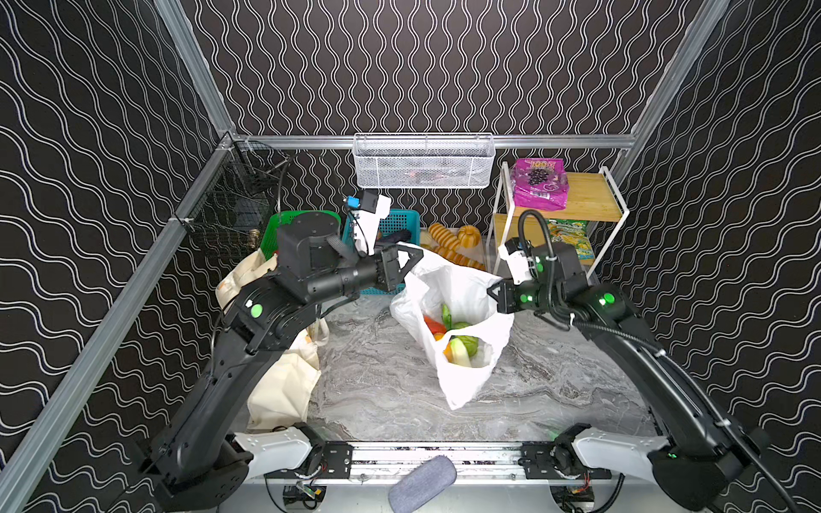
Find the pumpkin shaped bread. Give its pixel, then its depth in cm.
(469, 236), 118.0 cm
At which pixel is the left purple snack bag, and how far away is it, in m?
(542, 184), 0.816 m
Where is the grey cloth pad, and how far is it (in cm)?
(437, 473), 71.9 cm
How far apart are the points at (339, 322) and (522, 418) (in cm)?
58.7
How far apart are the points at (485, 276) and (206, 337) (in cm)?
74.7
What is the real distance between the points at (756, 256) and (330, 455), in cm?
98.7
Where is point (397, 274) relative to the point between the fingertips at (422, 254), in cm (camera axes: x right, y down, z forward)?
-4.0, 3.3, -4.0
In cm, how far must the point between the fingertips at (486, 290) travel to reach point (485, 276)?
7.1
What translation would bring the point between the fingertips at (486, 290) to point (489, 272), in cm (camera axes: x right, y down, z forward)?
-0.9, -3.9, -6.6
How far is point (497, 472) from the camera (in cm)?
75.3
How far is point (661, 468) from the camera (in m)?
0.444
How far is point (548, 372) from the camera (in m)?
0.901
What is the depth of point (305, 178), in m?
1.077
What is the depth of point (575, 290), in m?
0.523
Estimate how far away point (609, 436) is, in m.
0.592
